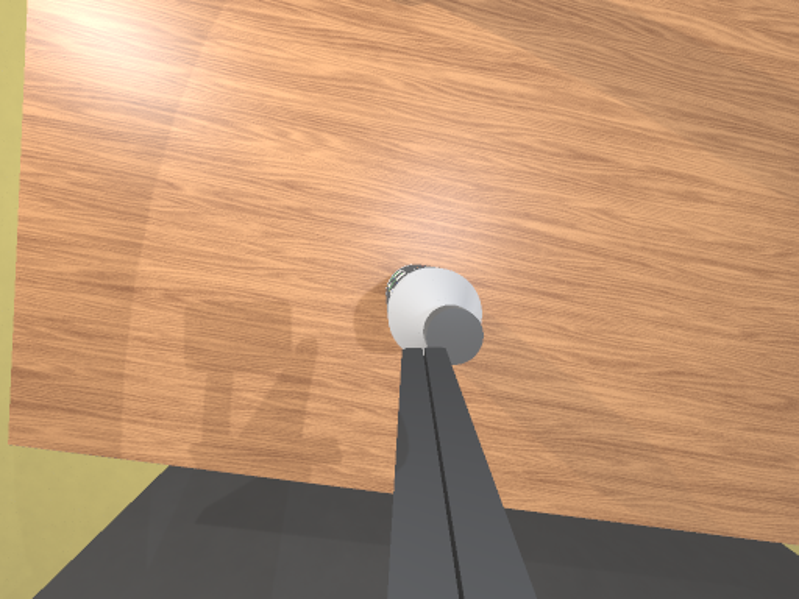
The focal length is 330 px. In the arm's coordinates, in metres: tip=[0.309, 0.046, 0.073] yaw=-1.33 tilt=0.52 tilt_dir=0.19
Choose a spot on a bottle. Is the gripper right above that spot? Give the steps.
Bottle: pixel (445, 322)
Going straight down, the gripper lands at: (397, 295)
Offset right in the image ≈ 0.022 m
Offset up in the image ≈ -0.008 m
Image right, in the arm's axes = (cos(yaw), sin(yaw)) = (cos(-1.33), sin(-1.33)) = (0.238, -0.971)
Image up, in the arm's axes = (-sin(yaw), cos(yaw)) = (0.971, 0.238)
Move = offset right × image right + offset up × image up = 0.022 × (0.238, -0.971) + (-0.008) × (0.971, 0.238) = (-0.003, -0.023) m
Target = tip + move = (0.309, 0.046) + (-0.003, -0.023) = (0.306, 0.023) m
Length of the move = √((-0.003)² + (-0.023)²) = 0.023 m
Lined up (within 0.02 m)? 0.023 ≥ 0.02, so no
